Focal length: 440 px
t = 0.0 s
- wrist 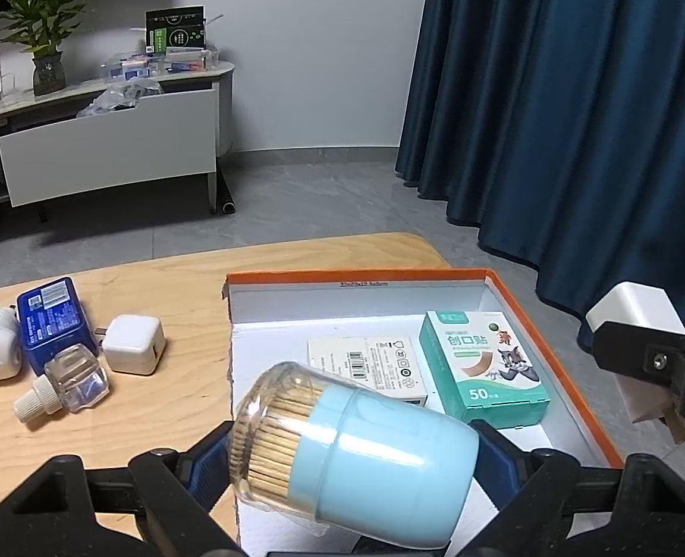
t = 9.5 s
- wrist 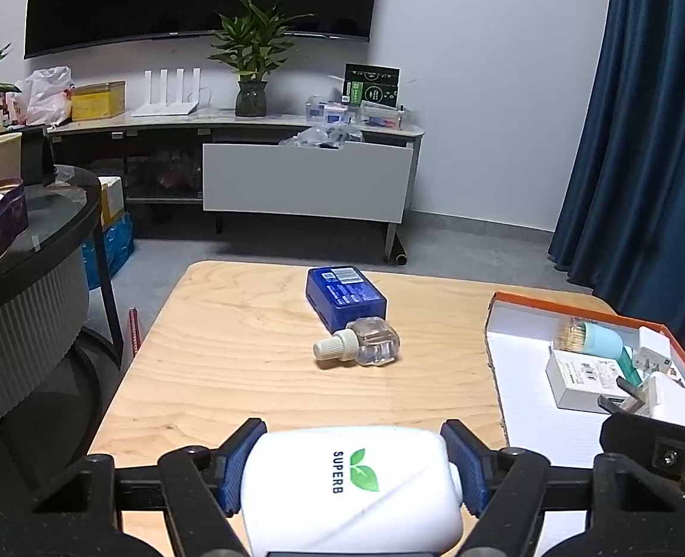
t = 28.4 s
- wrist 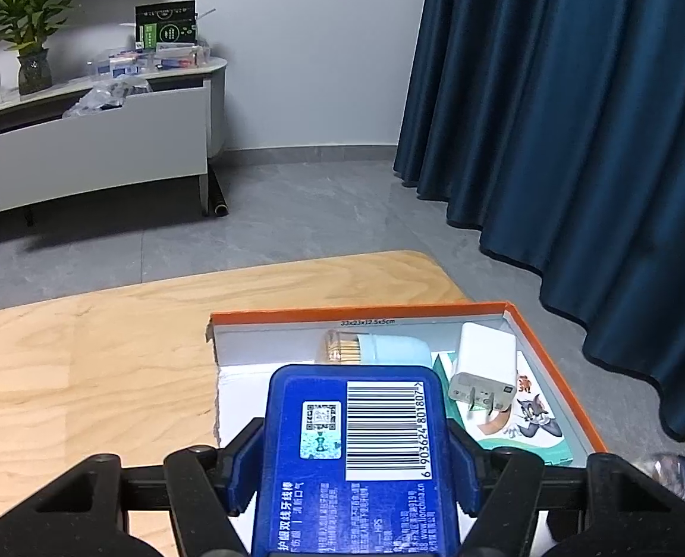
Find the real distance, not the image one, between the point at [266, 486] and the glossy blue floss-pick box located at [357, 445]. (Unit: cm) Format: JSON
{"estimate_cm": 2.8}

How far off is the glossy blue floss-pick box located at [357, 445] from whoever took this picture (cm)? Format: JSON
{"estimate_cm": 11.8}

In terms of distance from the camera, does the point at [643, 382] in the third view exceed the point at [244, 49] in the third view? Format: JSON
{"estimate": false}

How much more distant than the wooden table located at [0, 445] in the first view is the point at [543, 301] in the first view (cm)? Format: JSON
{"estimate_cm": 88.2}

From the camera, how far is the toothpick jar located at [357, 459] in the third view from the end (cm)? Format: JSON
{"estimate_cm": 10.8}

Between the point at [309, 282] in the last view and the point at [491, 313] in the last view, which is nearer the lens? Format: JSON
{"estimate": "point at [491, 313] in the last view"}

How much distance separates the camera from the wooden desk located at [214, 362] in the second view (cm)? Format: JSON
{"estimate_cm": 37.3}

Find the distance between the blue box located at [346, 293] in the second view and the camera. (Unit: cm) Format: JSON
{"estimate_cm": 43.3}

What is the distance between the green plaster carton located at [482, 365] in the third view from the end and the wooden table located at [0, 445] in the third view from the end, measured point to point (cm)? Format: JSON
{"estimate_cm": 35.2}

